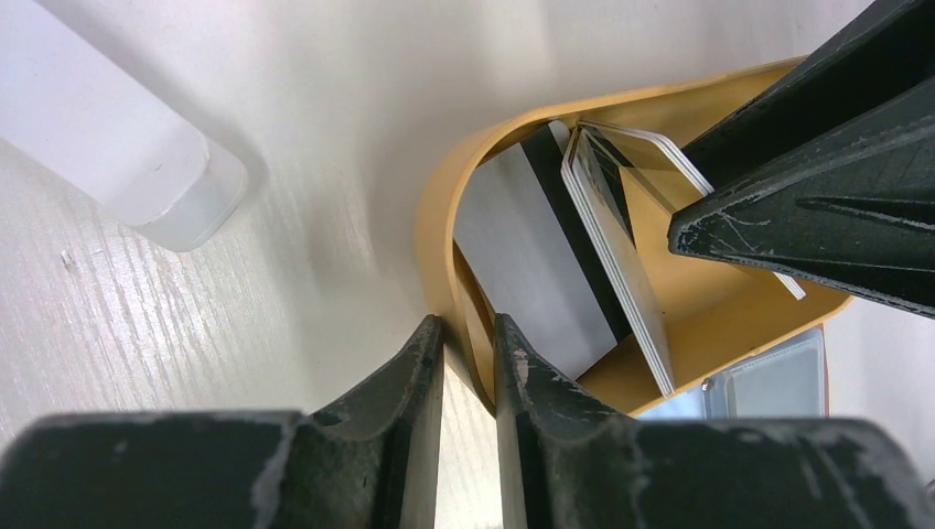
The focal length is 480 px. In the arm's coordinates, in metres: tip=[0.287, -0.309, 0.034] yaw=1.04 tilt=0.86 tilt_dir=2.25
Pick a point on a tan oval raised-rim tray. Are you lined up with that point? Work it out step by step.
Tan oval raised-rim tray: pixel (731, 311)
Going straight down, the gripper lands at: (468, 325)
Offset right in the image ≈ 0.122 m
Offset up in the image ≈ -0.006 m (measured in the arm's xy plane; from this camera angle, the point appears above the landing spot)
Image right, in the arm's axes = (cos(yaw), sin(yaw)) = (cos(1.04), sin(1.04)) = (0.506, 0.862)
Image up, in the arm's axes = (-sin(yaw), cos(yaw)) = (-0.862, 0.506)
Move = offset right × image right + offset up × image up = 0.122 × (0.506, 0.862) + (-0.006) × (-0.862, 0.506) = (0.067, 0.102) m
Target = tip + move = (0.287, -0.309) + (0.067, 0.102) = (0.354, -0.207) m
Distance to move = √(0.067² + 0.102²) = 0.122 m
Lined up (within 0.02 m)? 0.122 ≥ 0.02, so no
